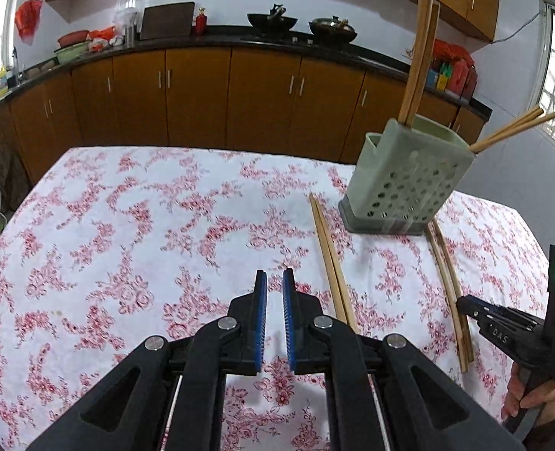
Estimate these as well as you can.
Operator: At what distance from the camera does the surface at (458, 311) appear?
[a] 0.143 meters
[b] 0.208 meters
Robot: [b] 0.208 meters
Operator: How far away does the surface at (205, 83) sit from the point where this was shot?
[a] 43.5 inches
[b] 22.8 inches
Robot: [a] 43.5 inches
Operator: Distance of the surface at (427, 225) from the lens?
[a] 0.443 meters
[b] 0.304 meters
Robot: [b] 0.304 meters
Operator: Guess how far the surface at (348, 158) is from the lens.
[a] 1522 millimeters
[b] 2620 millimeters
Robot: [a] 1522 millimeters
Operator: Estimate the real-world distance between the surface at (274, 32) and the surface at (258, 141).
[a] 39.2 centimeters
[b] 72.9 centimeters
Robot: [b] 72.9 centimeters
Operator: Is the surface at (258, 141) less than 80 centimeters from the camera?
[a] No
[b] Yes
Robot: [a] No
